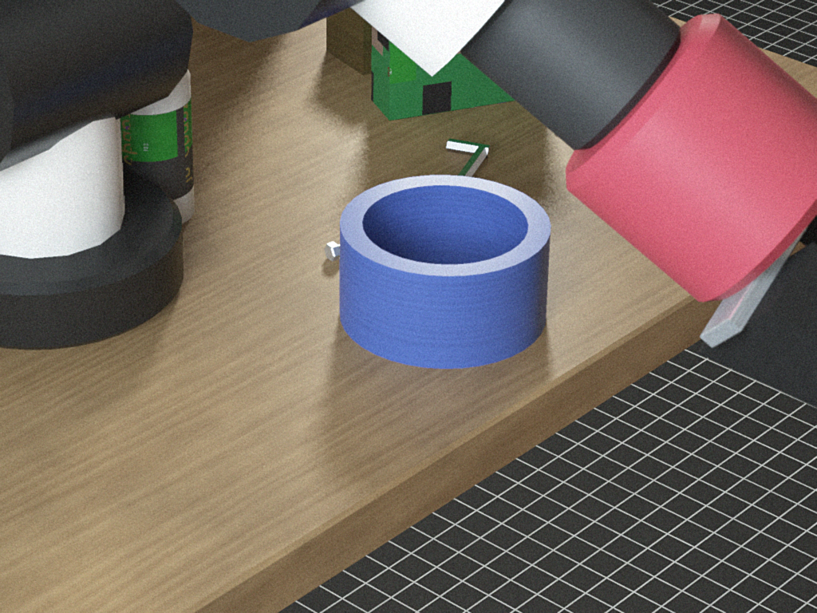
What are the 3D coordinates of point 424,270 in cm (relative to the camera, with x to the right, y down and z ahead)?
(0.7, -1.6, 106.9)

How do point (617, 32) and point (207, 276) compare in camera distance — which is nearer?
point (617, 32)

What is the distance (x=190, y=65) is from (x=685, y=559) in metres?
0.784

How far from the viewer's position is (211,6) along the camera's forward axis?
75.1 centimetres

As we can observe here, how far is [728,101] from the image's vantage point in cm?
74.5

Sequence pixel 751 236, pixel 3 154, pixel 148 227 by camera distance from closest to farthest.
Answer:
pixel 751 236
pixel 3 154
pixel 148 227

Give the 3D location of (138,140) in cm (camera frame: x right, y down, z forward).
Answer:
(-13.1, -8.0, 117.1)

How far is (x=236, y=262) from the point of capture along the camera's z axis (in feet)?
3.837

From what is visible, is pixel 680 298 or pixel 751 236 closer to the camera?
pixel 751 236

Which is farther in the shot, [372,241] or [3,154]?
[372,241]

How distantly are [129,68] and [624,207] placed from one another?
1.221 ft

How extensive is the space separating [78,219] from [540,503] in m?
1.001

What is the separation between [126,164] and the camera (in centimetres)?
118.0

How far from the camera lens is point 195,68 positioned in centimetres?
136.0

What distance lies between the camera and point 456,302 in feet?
3.519

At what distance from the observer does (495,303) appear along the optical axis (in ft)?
3.539

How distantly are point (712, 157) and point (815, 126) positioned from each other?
0.038 meters

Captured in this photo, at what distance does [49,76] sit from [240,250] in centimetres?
17.7

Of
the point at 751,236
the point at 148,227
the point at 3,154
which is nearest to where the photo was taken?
the point at 751,236

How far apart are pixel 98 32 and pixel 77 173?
0.070 meters

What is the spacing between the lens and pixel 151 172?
118.0cm

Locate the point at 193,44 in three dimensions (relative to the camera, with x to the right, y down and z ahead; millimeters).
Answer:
(-123, -150, 1388)

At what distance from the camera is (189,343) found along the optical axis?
110.5 cm
